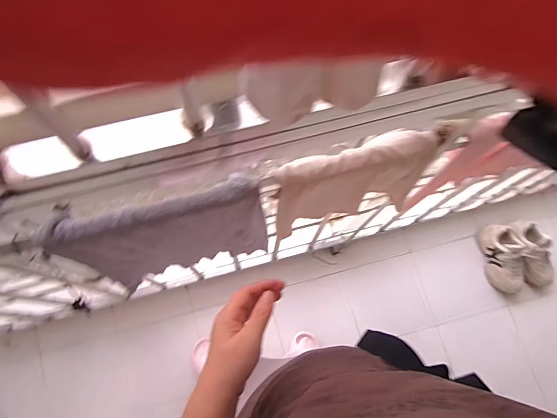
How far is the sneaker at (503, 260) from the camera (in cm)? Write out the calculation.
Edge pixels: (494, 224), (512, 295)
Real span parallel to the image plane ≈ 28.6 cm
Apparent span = √((512 − 494)² + (295 − 224)²) = 73 px
Focal length ≈ 360 px
Distance = focal length × real span ÷ apparent span = 360 × 28.6 ÷ 73 = 141.0 cm
